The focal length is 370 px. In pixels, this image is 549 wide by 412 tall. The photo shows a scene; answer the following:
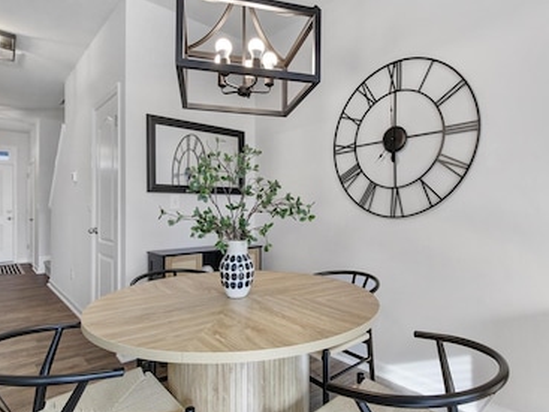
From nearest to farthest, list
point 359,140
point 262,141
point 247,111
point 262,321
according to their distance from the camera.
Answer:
point 262,321 → point 247,111 → point 359,140 → point 262,141

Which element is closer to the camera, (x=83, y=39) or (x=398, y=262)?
(x=398, y=262)

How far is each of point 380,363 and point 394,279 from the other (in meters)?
0.60

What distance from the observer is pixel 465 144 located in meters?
1.99

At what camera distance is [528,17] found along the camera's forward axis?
1756 mm

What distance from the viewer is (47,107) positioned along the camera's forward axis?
238 inches

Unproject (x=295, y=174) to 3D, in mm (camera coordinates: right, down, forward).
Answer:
(194, -263, 3110)

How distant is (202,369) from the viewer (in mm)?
1280

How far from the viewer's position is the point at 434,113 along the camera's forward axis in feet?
6.99

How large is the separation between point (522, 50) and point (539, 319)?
1.34 meters

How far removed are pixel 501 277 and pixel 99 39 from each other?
3.76 meters

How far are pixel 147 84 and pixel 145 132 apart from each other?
37 cm

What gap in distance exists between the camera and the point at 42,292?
4.91 metres

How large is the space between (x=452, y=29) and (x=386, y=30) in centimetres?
47

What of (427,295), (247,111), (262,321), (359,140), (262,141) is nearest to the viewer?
(262,321)

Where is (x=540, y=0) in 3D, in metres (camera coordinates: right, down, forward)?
(1.30, -1.00, 1.72)

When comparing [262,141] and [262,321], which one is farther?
[262,141]

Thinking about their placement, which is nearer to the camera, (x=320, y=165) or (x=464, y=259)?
(x=464, y=259)

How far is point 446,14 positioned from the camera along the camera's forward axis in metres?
2.09

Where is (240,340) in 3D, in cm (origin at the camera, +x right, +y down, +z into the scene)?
(-9, 38, 103)

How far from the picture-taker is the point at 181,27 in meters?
1.27

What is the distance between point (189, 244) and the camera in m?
3.15

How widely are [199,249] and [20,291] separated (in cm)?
344
